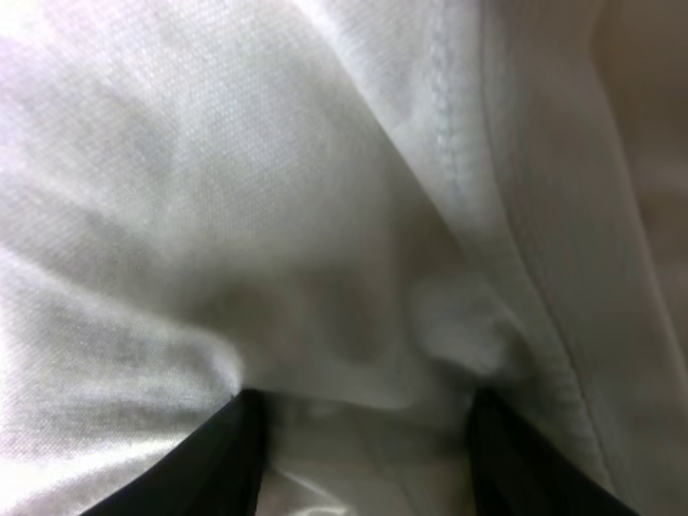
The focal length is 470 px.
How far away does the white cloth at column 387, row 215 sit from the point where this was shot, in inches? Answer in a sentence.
The white cloth at column 387, row 215 has a depth from the camera of 3.4 in.

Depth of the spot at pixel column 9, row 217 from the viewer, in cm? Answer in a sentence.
Relative to the camera, the spot at pixel column 9, row 217 sits at a depth of 8.9 cm.

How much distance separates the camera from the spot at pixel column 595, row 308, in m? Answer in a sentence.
The camera is separated from the spot at pixel column 595, row 308 by 0.086 m.

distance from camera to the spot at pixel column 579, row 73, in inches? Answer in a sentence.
The spot at pixel column 579, row 73 is at a depth of 3.2 in.

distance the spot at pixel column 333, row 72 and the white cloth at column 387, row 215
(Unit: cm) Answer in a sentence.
The real-world distance between the spot at pixel column 333, row 72 and the white cloth at column 387, row 215 is approximately 2.8 cm.

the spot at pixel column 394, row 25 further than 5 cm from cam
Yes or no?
yes

